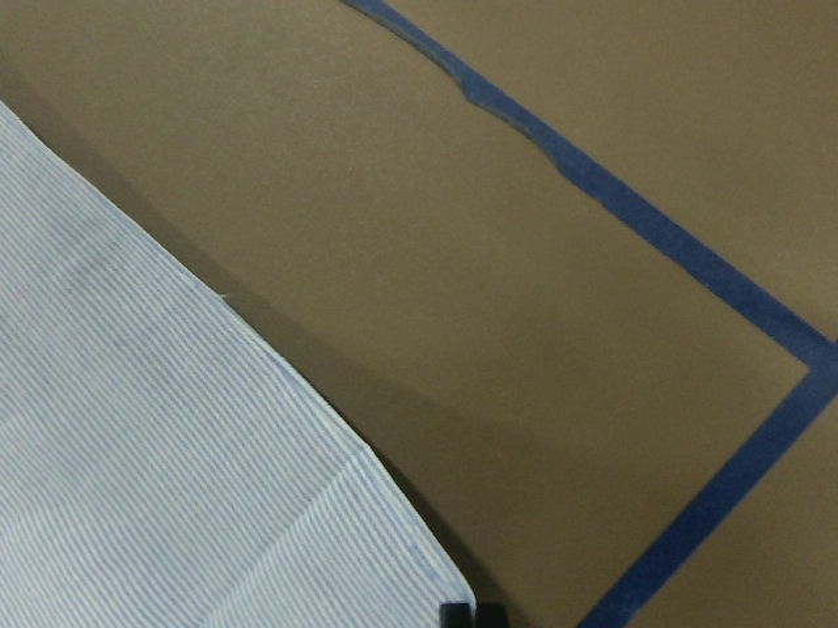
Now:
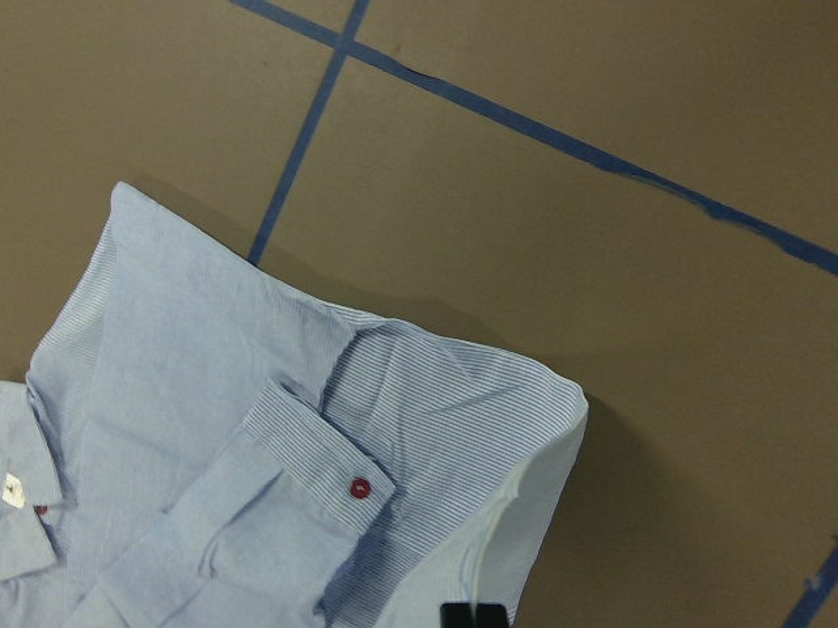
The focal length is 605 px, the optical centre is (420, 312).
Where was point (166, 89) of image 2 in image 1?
out of view
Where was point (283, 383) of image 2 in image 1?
out of view
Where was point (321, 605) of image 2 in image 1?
out of view
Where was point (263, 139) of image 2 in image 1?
out of view
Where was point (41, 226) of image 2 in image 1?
out of view
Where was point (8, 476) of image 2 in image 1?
out of view
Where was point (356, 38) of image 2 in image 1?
out of view
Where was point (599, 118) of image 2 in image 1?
out of view
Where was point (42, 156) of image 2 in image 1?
out of view
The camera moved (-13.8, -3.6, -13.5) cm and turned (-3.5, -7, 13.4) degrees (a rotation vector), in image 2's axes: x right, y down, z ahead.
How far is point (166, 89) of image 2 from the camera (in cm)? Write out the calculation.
Same point in image 1: out of view, so can't triangulate
Estimated depth: about 45.1 cm
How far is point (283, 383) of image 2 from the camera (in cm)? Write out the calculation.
Same point in image 1: out of view, so can't triangulate
Estimated depth: about 42.4 cm
